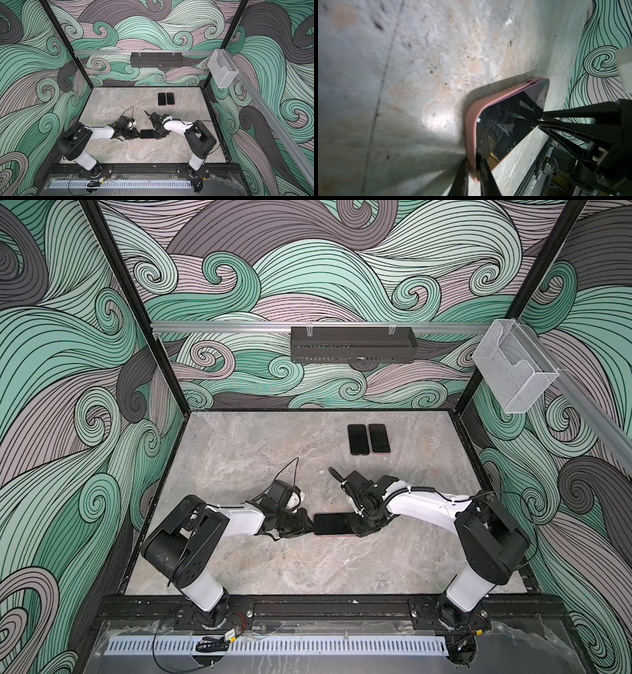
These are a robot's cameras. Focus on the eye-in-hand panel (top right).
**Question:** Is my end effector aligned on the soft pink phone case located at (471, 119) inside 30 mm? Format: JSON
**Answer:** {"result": false}

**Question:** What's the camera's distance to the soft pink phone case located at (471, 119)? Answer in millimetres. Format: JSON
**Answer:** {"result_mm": 77}

